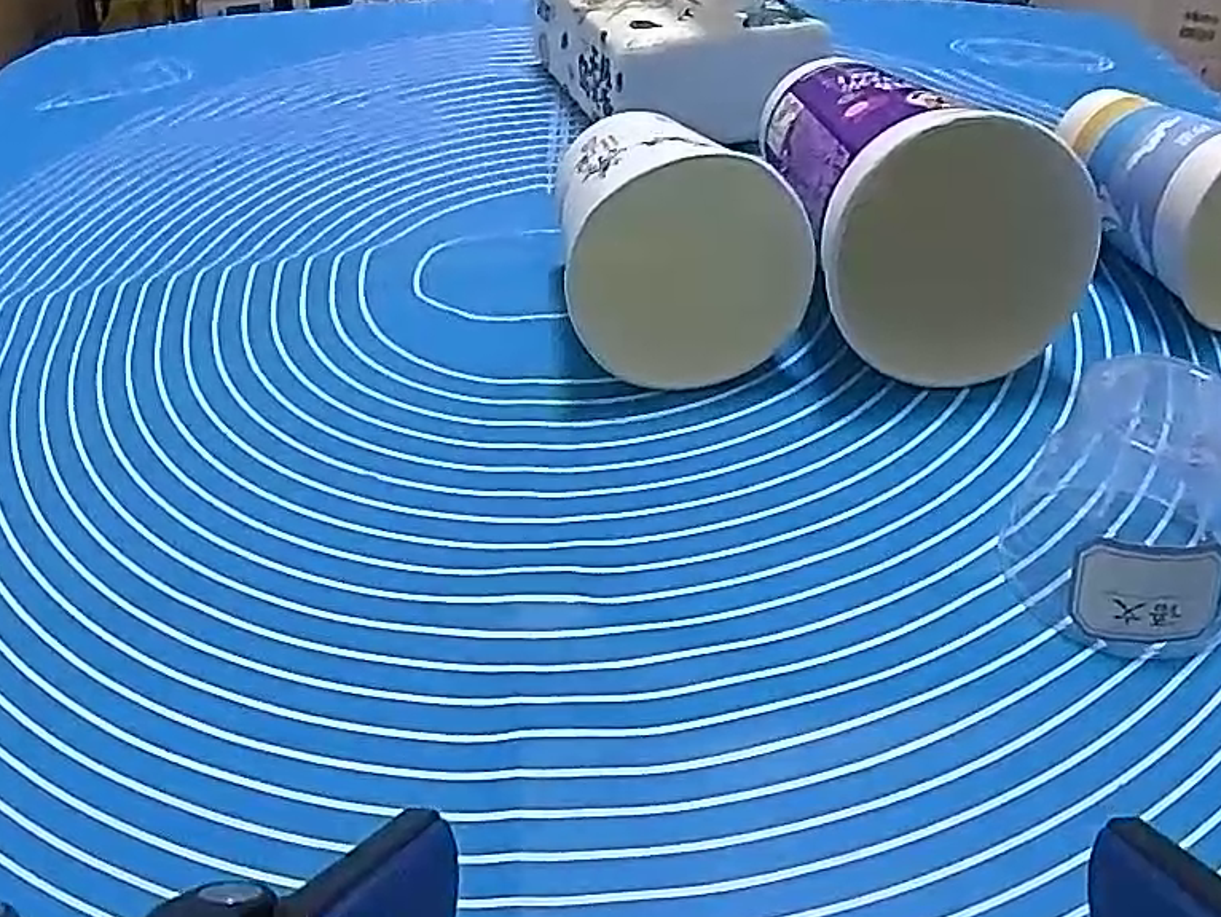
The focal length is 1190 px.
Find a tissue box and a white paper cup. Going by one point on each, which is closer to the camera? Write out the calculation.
Tissue box: at (622, 42), depth ~ 41.2 cm
White paper cup: at (684, 243), depth ~ 29.9 cm
Depths: 29.9 < 41.2
Closer: white paper cup
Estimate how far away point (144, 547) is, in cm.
26.3
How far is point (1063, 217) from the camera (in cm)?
31.1
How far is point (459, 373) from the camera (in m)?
0.325
